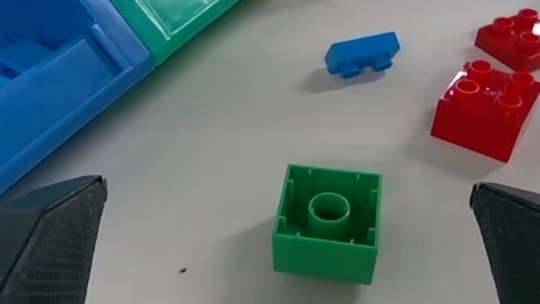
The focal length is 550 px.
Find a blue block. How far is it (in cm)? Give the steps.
Location: (349, 58)
Edges: (327, 63), (400, 48)
Span in pixels = sqrt((400 - 327)**2 + (63 - 48)**2) = 75 px
Physical span ~ 3.4 cm
Depth = focal length * physical span / span in pixels = 550 * 3.4 / 75 = 24.9 cm
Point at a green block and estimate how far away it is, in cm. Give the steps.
Location: (327, 224)
Edges: (321, 277), (334, 169)
Span in pixels = sqrt((334 - 321)**2 + (277 - 169)**2) = 109 px
Physical span ~ 3.6 cm
Depth = focal length * physical span / span in pixels = 550 * 3.6 / 109 = 18.2 cm
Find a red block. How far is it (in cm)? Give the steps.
Location: (482, 110)
Edges: (445, 91), (525, 121)
Span in pixels = sqrt((525 - 445)**2 + (121 - 91)**2) = 85 px
Physical span ~ 3.2 cm
Depth = focal length * physical span / span in pixels = 550 * 3.2 / 85 = 20.7 cm
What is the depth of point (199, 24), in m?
0.254
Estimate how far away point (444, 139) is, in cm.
22.3
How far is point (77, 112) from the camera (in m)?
0.208
